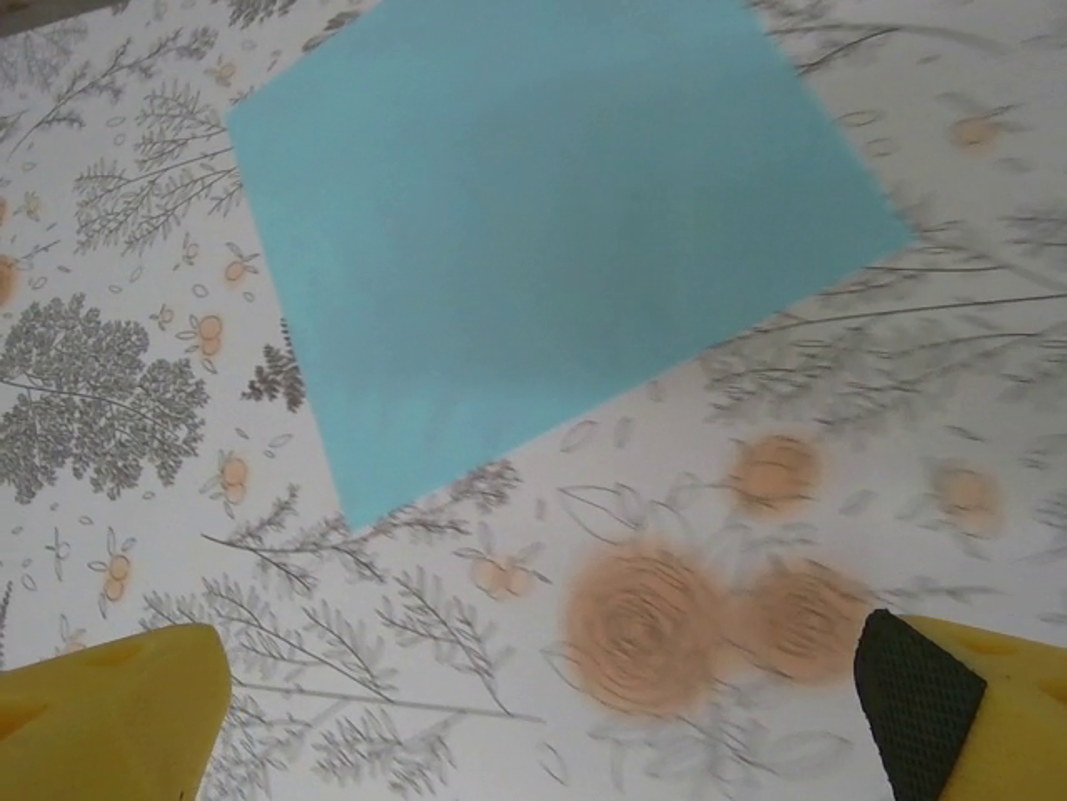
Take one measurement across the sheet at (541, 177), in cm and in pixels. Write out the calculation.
Real size ≈ 18.9 cm
Edges: (284, 310), (780, 54)
Size in the image = √((780 − 284)² + (310 − 54)²) = 558 px
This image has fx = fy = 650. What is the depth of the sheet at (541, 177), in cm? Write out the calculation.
Depth = focal length × real size ÷ size in the image = 650 × 18.9 ÷ 558 = 22.0 cm
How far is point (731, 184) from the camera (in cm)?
19.6
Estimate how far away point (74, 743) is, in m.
0.063
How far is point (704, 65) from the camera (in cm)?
20.6
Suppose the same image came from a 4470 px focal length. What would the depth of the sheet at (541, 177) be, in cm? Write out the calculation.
Depth = focal length × real size ÷ size in the image = 4470 × 18.9 ÷ 558 = 151.4 cm
